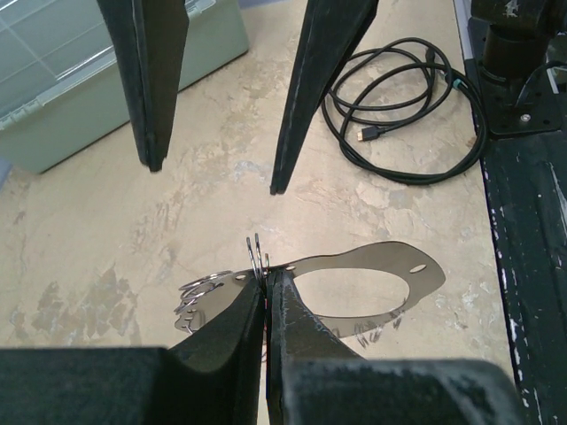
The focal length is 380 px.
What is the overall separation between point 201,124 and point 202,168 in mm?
82

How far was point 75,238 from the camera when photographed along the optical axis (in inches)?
20.46

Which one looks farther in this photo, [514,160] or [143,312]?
[143,312]

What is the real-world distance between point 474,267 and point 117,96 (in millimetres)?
513

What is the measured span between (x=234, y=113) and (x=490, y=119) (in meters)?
0.330

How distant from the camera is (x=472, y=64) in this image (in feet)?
1.534

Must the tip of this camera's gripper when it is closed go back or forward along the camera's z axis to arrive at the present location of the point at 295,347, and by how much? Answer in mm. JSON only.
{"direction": "back", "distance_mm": 69}

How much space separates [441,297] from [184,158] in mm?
372

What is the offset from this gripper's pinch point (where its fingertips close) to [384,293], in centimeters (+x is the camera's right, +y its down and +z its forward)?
(10.3, 5.3, 22.0)

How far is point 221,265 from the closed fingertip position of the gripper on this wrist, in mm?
296

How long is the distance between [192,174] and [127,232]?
113 mm

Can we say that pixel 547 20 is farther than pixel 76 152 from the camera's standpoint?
No

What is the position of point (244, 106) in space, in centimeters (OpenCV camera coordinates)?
(-5.6, -15.2, 54.9)

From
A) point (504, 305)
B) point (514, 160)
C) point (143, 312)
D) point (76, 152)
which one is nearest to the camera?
point (504, 305)

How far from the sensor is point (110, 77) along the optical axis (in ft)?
1.708

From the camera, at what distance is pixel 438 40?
50.7 cm

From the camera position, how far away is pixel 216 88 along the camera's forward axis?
1.919ft

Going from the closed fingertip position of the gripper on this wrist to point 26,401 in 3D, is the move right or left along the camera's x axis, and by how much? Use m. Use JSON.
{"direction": "left", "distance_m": 0.017}

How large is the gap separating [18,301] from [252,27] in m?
0.534

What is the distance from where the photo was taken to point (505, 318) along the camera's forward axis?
0.328 meters

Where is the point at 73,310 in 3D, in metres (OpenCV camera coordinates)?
(-0.254, 0.118, 0.463)

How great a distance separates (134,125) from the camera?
0.369ft

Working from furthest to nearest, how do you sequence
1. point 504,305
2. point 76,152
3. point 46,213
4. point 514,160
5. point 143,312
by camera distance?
point 76,152, point 46,213, point 143,312, point 514,160, point 504,305

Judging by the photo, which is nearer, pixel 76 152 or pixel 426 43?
pixel 426 43

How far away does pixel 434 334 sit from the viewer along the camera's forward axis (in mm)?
338

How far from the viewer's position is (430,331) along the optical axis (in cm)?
34.0

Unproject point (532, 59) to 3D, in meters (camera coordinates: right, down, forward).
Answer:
(0.262, -0.161, 0.391)
